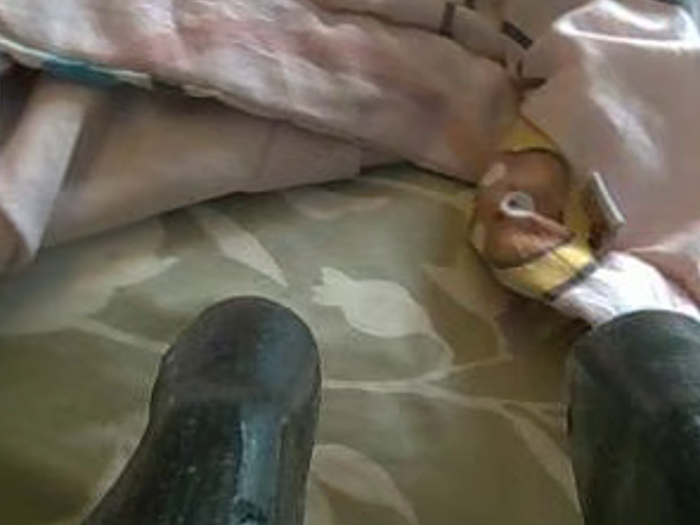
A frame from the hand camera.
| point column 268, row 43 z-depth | 33.2 centimetres. |
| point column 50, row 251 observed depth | 31.5 centimetres. |
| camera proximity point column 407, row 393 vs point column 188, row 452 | Point column 188, row 452. |
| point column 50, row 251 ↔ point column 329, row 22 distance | 12.7 centimetres. |
